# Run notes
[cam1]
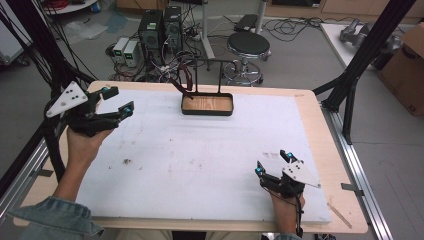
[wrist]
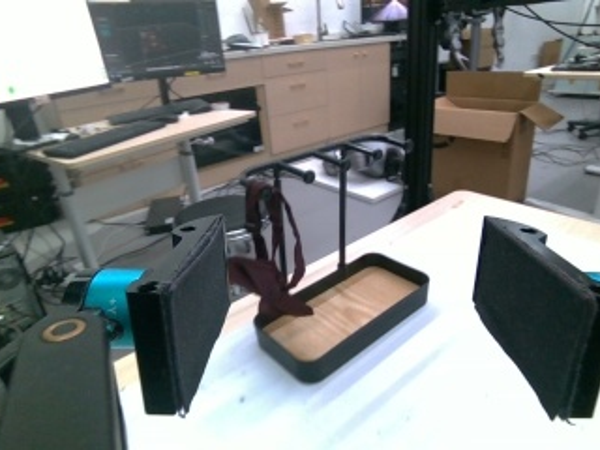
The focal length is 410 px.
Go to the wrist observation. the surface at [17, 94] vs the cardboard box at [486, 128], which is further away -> cardboard box at [486, 128]
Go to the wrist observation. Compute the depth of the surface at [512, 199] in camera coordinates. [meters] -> 2.07
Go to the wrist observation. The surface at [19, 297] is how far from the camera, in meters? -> 1.43
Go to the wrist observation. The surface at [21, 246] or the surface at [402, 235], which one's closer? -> surface at [402, 235]
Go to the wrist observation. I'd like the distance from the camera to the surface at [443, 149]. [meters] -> 2.13
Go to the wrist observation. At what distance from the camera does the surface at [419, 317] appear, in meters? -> 0.46
